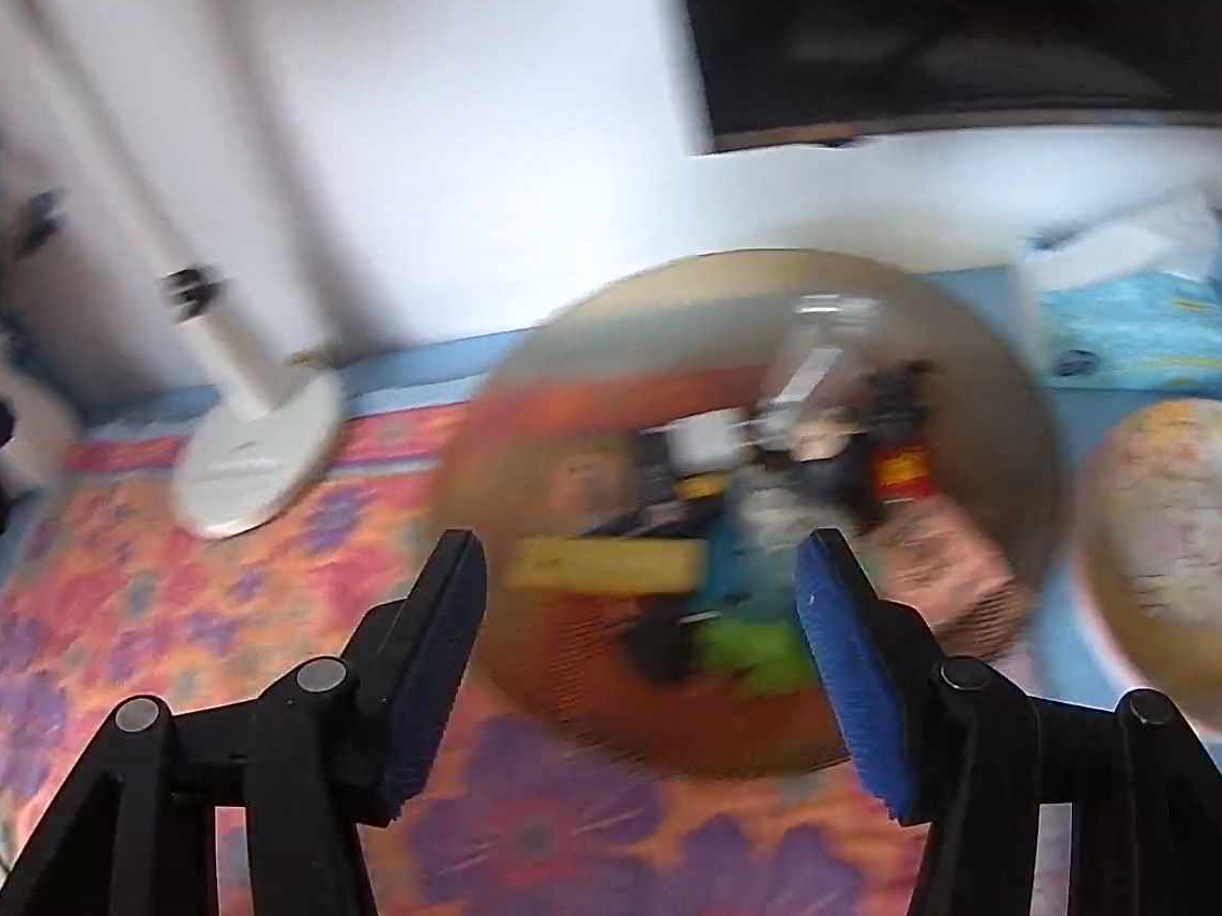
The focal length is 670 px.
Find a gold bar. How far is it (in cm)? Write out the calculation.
Pixel: (607, 564)
Opposite edges: (503, 564), (705, 571)
Span in the image = sqrt((705 - 503)**2 + (571 - 564)**2) = 202 px
Actual span ~ 9.1 cm
Distance from the camera = focal length * actual span / span in the image = 670 * 9.1 / 202 = 30.2 cm
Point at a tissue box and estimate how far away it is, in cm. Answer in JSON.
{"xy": [1137, 310], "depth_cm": 29.2}
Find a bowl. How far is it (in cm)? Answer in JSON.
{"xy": [1007, 386], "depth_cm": 25.8}
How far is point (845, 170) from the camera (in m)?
0.385
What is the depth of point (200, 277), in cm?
38.1
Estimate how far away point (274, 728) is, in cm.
6.1
